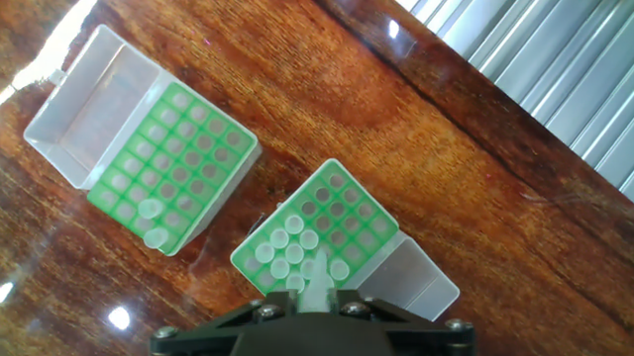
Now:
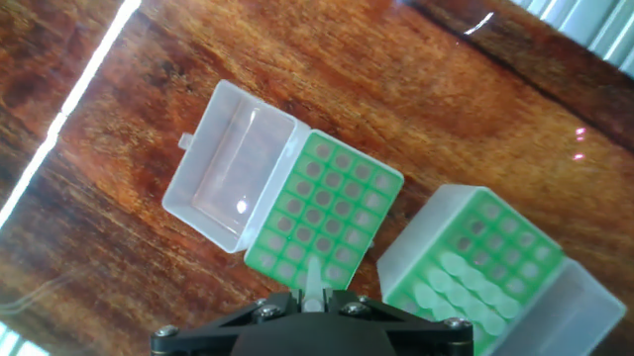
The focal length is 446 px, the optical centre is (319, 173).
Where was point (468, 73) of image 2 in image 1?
[356, 67]
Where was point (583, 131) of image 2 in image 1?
[454, 133]
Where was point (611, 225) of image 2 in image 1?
[470, 223]
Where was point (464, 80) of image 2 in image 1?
[351, 73]
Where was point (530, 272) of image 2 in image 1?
[367, 241]
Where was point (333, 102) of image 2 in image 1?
[227, 75]
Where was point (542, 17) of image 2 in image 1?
[428, 25]
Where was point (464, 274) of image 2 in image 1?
[301, 234]
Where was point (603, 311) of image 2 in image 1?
[440, 293]
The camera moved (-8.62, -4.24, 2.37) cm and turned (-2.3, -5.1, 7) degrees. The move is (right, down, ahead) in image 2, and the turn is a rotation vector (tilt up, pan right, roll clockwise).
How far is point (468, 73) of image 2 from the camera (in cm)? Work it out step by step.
In image 1: (356, 67)
Lens distortion: small
With the camera's turn undone = (356, 67) rotated by (2.3, 5.1, -7) degrees = (382, 40)
Disparity in x = 382 − 468 = -86 px
Pixels from centre = 382 − 319 = 63 px
Depth = (focal length × move right − pixels from centre × move ahead) / disparity = (446 × (-8.62) − 63 × 2.37) / (-86) = (-3844.52 − 149.31) / (-86) = -3993.83 / (-86) = 46.4 cm
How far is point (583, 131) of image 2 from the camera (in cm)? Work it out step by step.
In image 1: (454, 133)
Lens distortion: small
With the camera's turn undone = (454, 133) rotated by (2.3, 5.1, -7) degrees = (492, 94)
Disparity in x = 492 − 583 = -91 px
Pixels from centre = 492 − 319 = 173 px
Depth = (focal length × move right − pixels from centre × move ahead) / disparity = (446 × (-8.62) − 173 × 2.37) / (-91) = (-3844.52 − 410.01) / (-91) = -4254.53 / (-91) = 46.8 cm
